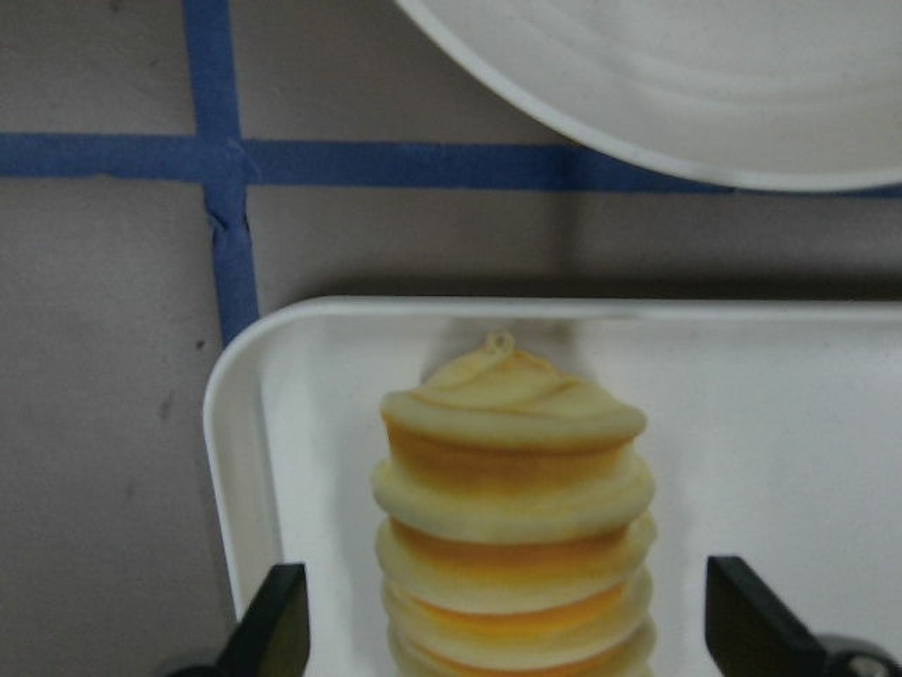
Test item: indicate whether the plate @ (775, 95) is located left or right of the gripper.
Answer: right
